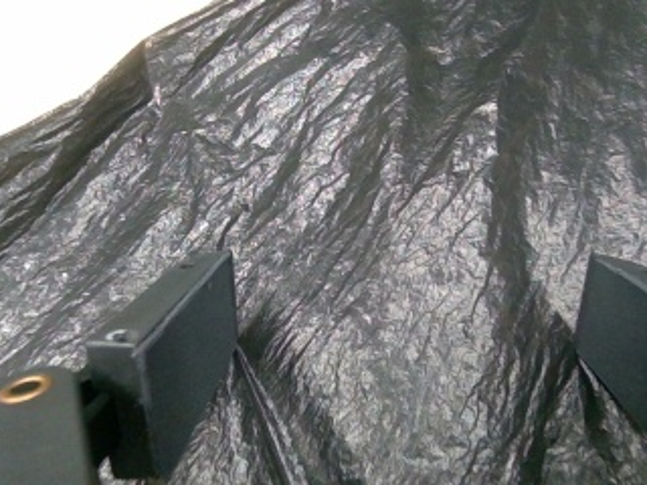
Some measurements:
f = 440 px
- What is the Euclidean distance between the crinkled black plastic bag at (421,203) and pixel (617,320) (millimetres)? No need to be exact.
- 61 millimeters.
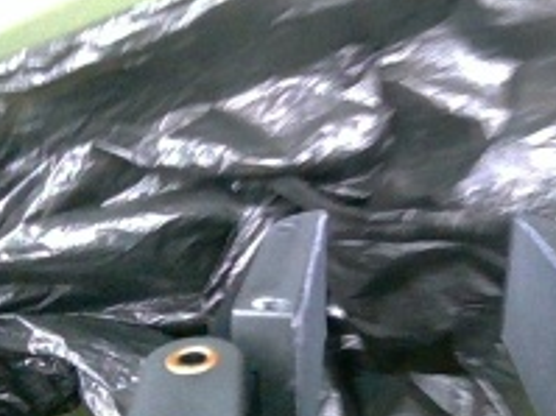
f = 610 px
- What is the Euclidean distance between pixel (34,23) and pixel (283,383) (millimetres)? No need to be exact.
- 128 millimeters.
